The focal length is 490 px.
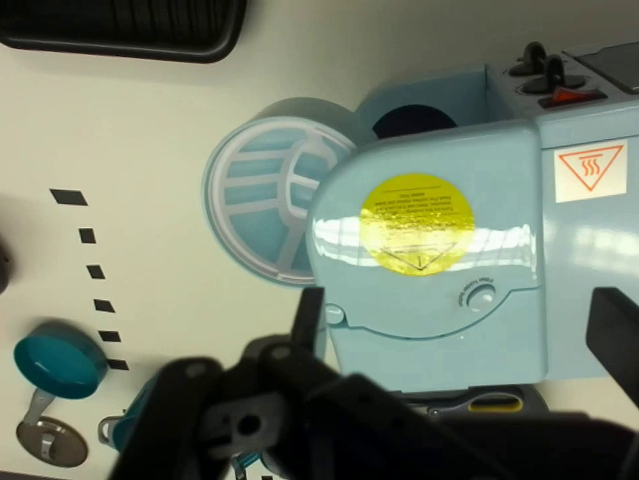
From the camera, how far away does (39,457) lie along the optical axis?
0.808 m

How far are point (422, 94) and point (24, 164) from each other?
1.435 ft

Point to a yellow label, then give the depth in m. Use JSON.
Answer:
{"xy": [418, 223], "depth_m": 0.273}

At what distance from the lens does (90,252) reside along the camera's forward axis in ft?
1.989

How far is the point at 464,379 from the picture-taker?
0.319 metres

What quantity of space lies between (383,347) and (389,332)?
1.3cm

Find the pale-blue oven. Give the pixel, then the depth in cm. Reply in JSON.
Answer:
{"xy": [571, 280], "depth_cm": 27.8}

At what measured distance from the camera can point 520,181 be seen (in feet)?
0.826

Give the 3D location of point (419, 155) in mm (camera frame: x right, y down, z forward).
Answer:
(53, -45, 256)

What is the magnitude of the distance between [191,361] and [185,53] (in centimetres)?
39.3

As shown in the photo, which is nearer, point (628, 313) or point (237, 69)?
point (628, 313)

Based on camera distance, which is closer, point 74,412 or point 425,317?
point 425,317

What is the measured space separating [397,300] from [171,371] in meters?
0.206

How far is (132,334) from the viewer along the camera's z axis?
658mm

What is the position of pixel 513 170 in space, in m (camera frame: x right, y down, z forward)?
(0.102, -0.037, 0.250)

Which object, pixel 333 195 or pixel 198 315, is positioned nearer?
pixel 333 195

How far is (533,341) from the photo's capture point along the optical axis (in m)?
0.295

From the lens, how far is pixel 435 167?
0.257 m

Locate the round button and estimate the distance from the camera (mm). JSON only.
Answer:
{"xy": [481, 298], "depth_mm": 285}

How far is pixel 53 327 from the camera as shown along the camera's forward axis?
675mm
